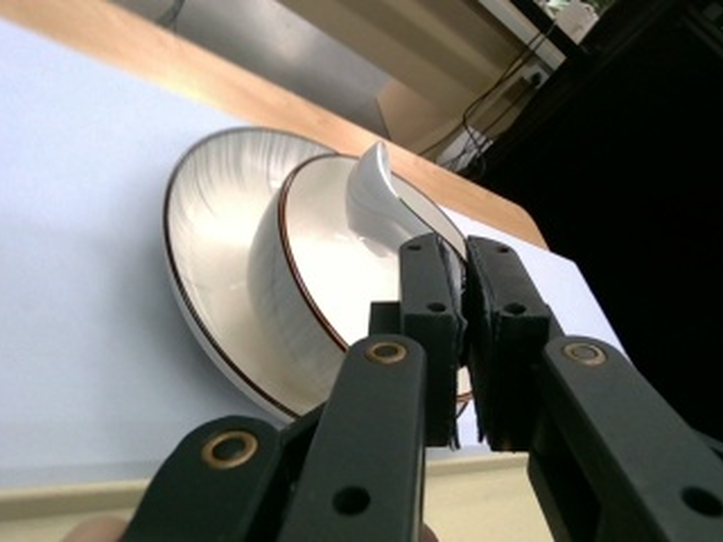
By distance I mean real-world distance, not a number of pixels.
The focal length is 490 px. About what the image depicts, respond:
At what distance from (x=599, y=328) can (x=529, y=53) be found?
1293mm

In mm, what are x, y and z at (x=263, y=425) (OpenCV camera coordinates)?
(-12, 19, 62)

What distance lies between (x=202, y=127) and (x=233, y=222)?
7.7 cm

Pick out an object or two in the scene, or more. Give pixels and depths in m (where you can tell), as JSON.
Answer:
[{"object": "spoon", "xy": [371, 188], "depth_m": 0.182}, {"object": "bowl", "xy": [315, 242]}]

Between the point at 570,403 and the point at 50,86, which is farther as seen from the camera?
the point at 50,86

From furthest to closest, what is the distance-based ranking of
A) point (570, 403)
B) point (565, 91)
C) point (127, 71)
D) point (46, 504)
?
point (565, 91)
point (127, 71)
point (46, 504)
point (570, 403)

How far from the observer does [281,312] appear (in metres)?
0.166

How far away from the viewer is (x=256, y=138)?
0.264m

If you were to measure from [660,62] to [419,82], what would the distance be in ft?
2.347

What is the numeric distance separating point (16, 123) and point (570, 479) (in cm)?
25.0

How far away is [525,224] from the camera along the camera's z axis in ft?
1.966

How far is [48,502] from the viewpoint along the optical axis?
0.138 meters

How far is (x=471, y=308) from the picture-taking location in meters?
0.098

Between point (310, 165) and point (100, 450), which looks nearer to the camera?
point (100, 450)

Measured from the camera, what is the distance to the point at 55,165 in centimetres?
21.7

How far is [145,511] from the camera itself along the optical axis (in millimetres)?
51

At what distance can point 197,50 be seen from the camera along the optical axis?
37.3 cm

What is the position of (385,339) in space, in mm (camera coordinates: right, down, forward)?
(4, 11, 77)
